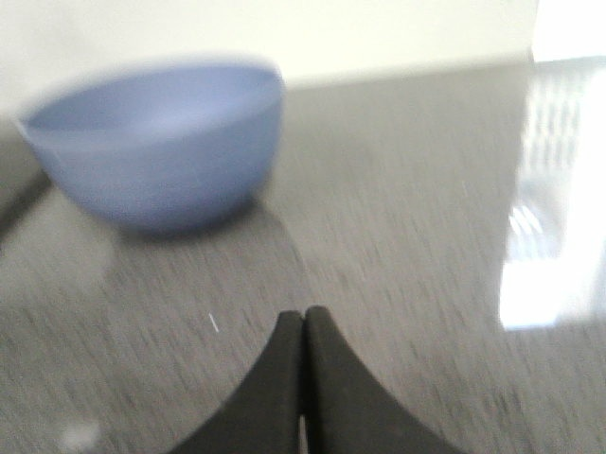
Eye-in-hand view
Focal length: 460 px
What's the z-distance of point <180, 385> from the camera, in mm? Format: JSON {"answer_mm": 182}
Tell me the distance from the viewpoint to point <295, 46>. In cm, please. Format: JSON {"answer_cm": 52.7}
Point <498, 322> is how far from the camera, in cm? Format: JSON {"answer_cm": 19.5}
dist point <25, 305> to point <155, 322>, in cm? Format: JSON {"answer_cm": 7.6}
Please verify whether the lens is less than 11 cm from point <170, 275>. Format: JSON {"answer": false}
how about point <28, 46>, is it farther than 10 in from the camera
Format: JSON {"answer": true}
